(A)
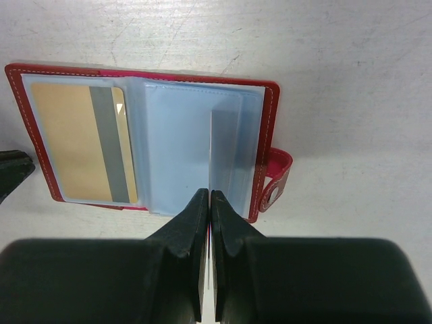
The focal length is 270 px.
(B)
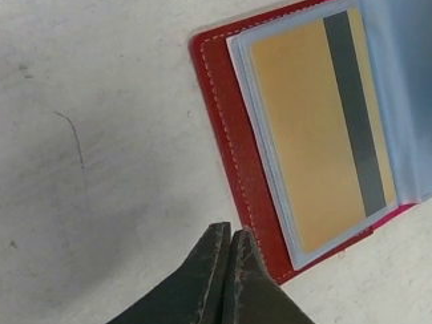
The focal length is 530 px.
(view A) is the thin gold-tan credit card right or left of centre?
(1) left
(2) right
1
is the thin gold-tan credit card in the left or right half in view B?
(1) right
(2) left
1
